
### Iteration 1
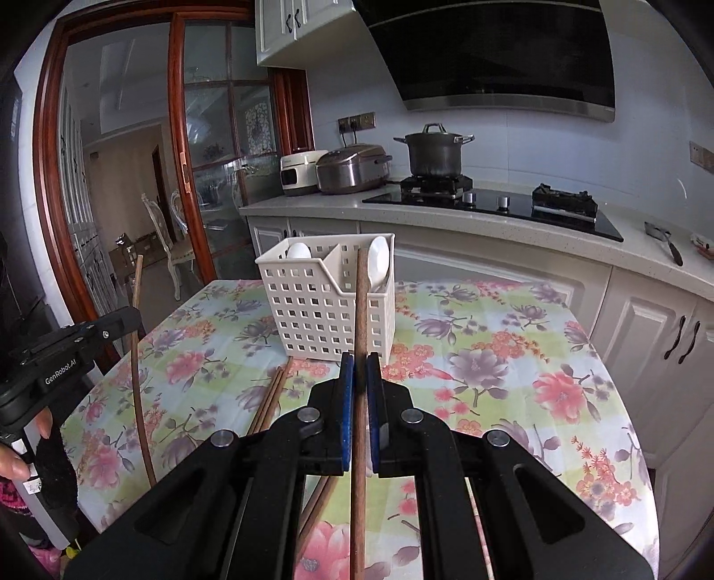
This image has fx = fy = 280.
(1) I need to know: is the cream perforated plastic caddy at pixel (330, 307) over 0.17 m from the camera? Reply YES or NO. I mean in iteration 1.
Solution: YES

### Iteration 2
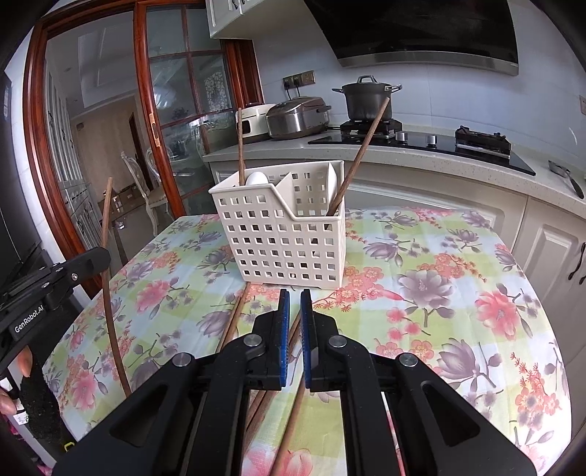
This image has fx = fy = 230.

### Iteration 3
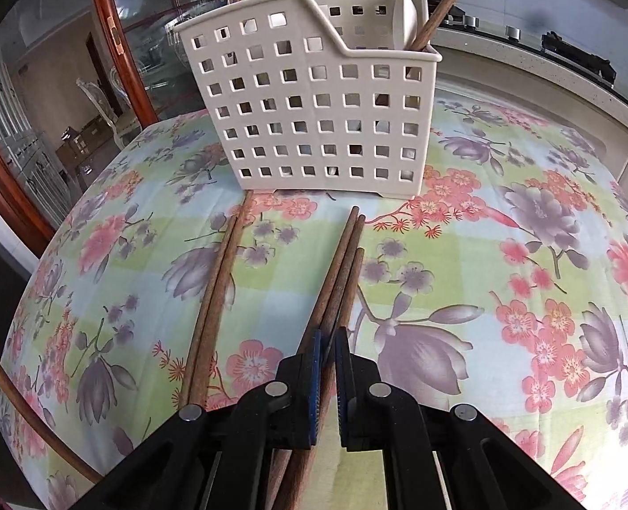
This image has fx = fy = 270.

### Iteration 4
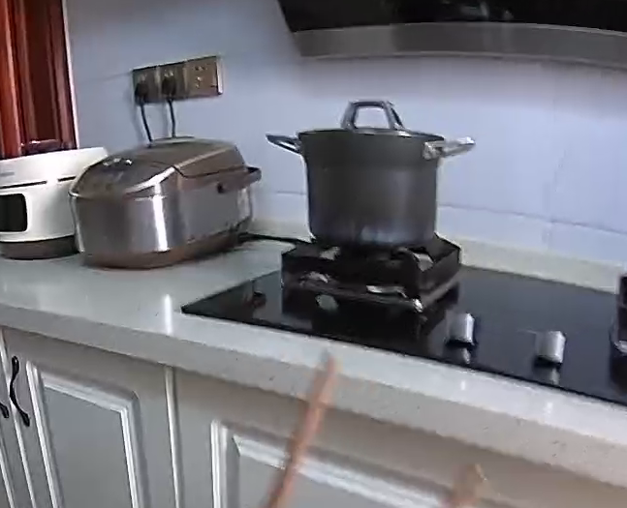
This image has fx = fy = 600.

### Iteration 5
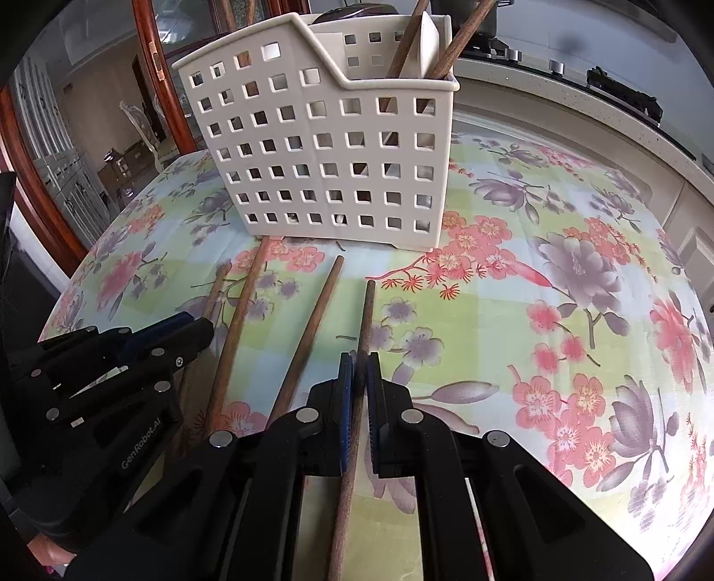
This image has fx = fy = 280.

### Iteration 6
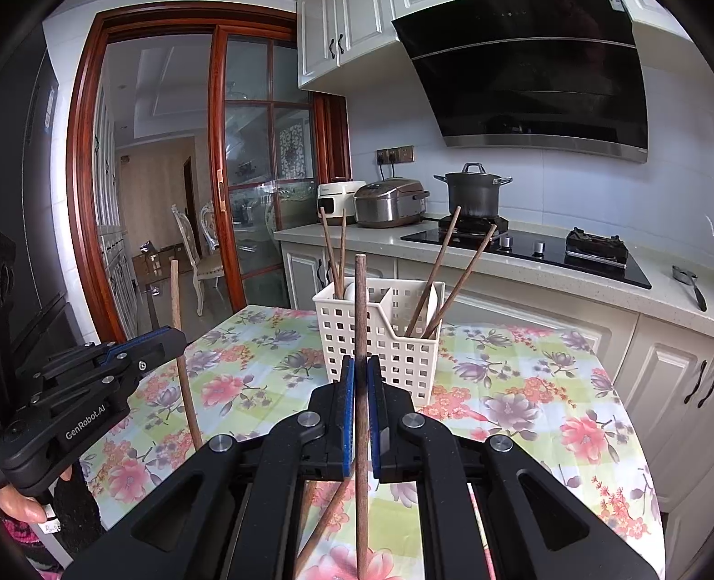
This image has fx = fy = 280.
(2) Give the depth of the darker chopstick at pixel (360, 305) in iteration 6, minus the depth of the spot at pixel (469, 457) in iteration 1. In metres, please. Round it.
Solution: 0.07
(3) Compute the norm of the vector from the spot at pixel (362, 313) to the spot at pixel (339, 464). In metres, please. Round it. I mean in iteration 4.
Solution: 0.20
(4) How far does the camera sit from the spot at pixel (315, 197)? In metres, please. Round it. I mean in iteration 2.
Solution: 0.30
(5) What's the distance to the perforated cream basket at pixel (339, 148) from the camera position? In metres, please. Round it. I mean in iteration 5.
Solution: 0.13
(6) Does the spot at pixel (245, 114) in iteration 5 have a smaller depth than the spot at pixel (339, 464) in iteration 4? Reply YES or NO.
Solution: YES
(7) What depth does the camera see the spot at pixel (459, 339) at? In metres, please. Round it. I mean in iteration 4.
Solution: 0.62
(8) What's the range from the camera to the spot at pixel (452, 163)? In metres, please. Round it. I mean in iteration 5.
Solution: 0.25
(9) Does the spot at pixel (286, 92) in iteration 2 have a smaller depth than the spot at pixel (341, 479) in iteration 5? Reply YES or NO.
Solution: NO
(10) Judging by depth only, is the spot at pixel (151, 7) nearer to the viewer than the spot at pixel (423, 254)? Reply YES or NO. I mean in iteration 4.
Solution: NO
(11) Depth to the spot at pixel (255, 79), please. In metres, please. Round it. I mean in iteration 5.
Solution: 0.10
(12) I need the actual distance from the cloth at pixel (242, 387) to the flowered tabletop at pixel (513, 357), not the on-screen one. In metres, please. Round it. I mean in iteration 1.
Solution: 0.36
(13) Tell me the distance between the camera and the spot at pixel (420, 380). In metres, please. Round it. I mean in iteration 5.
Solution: 0.13
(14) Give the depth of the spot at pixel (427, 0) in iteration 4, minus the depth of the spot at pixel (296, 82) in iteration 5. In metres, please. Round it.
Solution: 0.81
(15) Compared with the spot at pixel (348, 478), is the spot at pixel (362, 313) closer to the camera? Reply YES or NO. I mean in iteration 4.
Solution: NO
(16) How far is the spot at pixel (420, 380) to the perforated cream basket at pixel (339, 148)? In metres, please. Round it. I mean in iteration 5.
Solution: 0.12
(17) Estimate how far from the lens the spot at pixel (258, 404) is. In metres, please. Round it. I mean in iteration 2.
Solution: 0.17
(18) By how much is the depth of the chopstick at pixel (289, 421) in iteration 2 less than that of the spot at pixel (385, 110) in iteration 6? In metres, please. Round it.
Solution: 1.20
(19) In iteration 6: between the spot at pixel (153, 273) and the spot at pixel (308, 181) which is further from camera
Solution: spot at pixel (153, 273)
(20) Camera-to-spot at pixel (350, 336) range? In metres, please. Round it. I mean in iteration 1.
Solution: 0.32
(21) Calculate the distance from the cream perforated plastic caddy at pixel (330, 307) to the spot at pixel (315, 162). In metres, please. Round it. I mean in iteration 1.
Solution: 1.16
